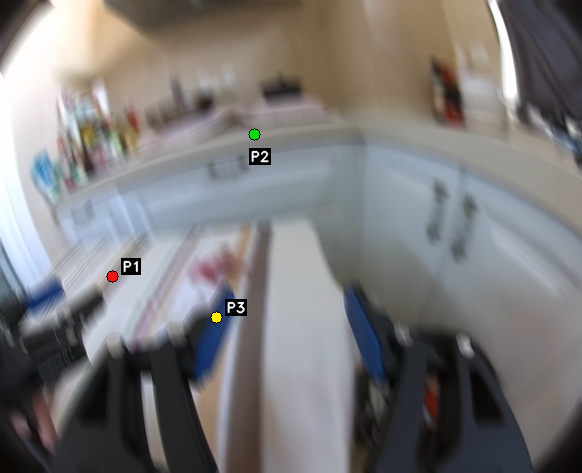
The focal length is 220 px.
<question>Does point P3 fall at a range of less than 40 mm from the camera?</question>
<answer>No.</answer>
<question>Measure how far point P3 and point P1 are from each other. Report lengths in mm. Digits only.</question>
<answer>395</answer>
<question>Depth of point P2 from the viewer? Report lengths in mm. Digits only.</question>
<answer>567</answer>
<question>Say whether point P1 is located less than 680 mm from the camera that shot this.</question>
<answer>Yes.</answer>
